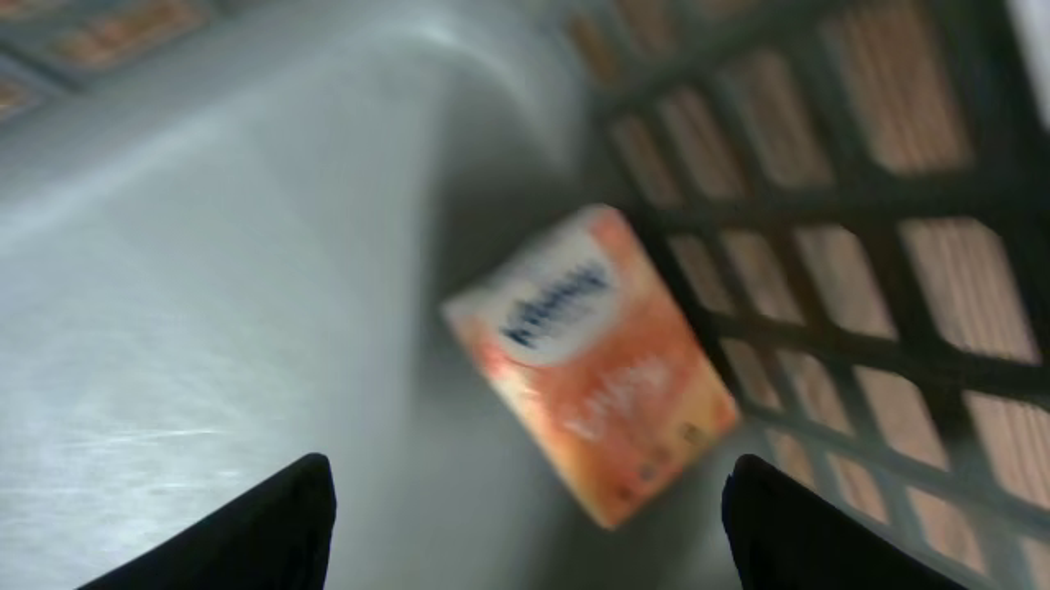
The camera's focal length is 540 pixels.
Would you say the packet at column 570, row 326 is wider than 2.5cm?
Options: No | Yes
Yes
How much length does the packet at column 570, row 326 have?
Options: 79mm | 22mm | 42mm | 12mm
79mm
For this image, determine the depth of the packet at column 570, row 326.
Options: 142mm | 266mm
142mm
